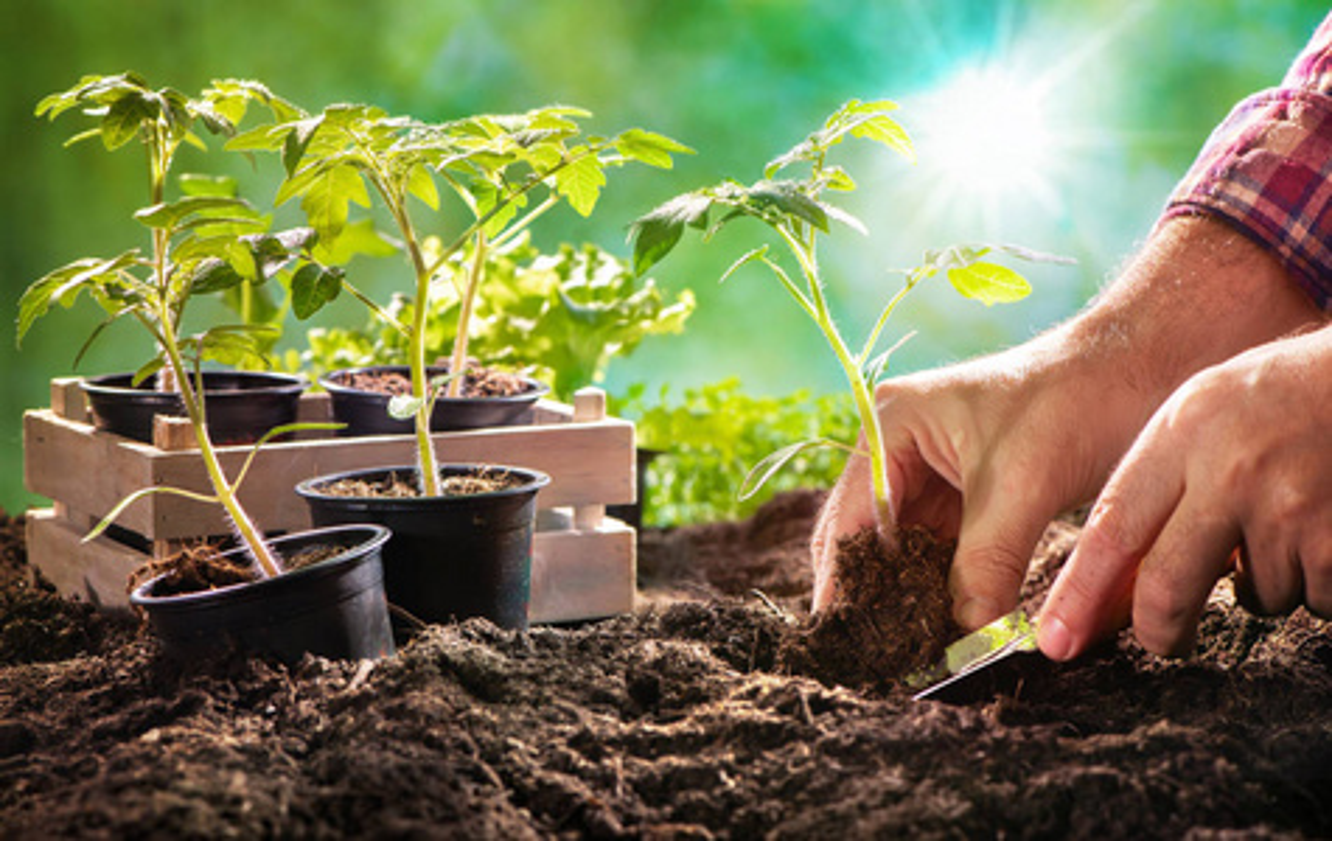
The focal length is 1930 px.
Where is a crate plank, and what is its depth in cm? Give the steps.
Pixel: (295, 461)
Opposite edges: (26, 477), (632, 461)
Size in pixels = √((632 - 26)² + (477 - 461)²) = 606 px
True size ≈ 31.1 cm
Distance from the camera = focal length × true size / size in pixels = 1930 × 31.1 / 606 = 99.0 cm
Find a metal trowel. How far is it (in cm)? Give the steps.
Pixel: (977, 654)
Opposite edges: (912, 696), (1033, 620)
Size in pixels = √((1033 - 912)² + (696 - 620)²) = 143 px
True size ≈ 5.3 cm
Distance from the camera = focal length × true size / size in pixels = 1930 × 5.3 / 143 = 71.5 cm
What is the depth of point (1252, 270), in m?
0.82
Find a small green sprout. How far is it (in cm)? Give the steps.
Pixel: (800, 242)
Opposite edges: (727, 180), (890, 517)
Size in pixels = √((890 - 727)² + (517 - 180)²) = 374 px
True size ≈ 14.1 cm
Distance from the camera = focal length × true size / size in pixels = 1930 × 14.1 / 374 = 72.8 cm
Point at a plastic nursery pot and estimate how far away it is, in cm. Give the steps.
Pixel: (287, 604)
Opposite edges: (152, 629), (382, 590)
Size in pixels = √((382 - 152)² + (629 - 590)²) = 233 px
True size ≈ 8.7 cm
Distance from the camera = focal length × true size / size in pixels = 1930 × 8.7 / 233 = 72.1 cm
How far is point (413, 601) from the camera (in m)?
0.82
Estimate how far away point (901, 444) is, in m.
0.79
